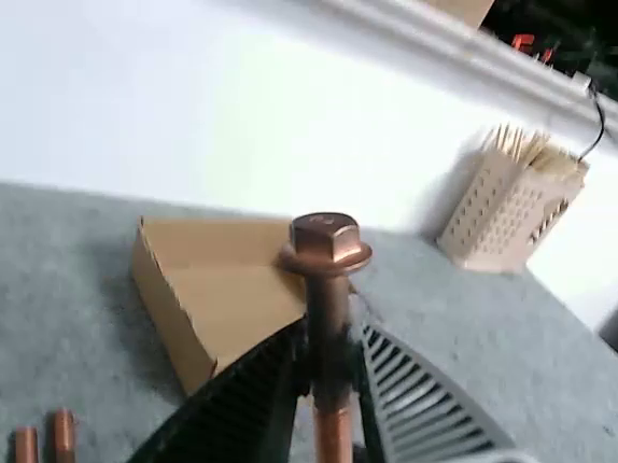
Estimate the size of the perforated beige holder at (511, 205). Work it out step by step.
True size ≈ 16.0 cm
Opposite edges: (478, 270), (534, 169)
Apparent size = √((534 − 478)² + (270 − 169)²) = 115 px
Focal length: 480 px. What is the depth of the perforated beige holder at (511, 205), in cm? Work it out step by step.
Distance = focal length × true size / apparent size = 480 × 16.0 / 115 = 66.8 cm
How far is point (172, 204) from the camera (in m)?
0.502
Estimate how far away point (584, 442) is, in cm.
46.9
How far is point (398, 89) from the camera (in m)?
0.547
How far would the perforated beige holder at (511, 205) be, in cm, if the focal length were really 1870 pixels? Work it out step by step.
Distance = focal length × true size / apparent size = 1870 × 16.0 / 115 = 260.2 cm
